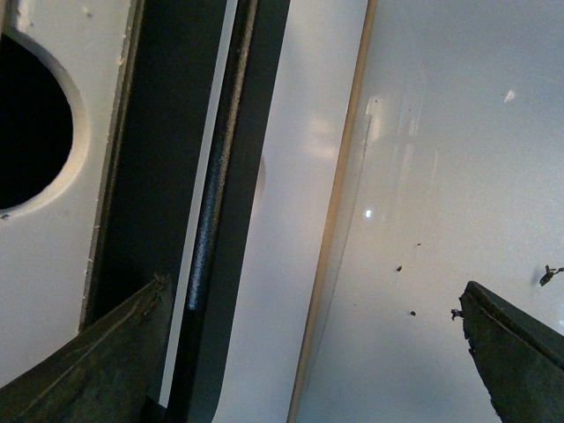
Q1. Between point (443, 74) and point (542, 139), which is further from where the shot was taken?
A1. point (443, 74)

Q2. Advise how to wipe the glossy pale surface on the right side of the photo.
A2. Wipe it gently with something soft and non-abrasive so the shiny finish doesn't get scratched.

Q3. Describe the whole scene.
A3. A close, tilted view shows pale panels crossed by long dark and light diagonal strips, with a dark opening cut into the panel at the left. The glossy pale surface on the right reflects light and has a few small dark marks on it. Two dark, textured gripper fingers reach in from the lower left and lower right.

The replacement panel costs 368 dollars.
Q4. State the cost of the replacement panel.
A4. The replacement panel costs 368 dollars.

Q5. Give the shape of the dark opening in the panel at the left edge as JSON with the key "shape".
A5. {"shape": "round"}

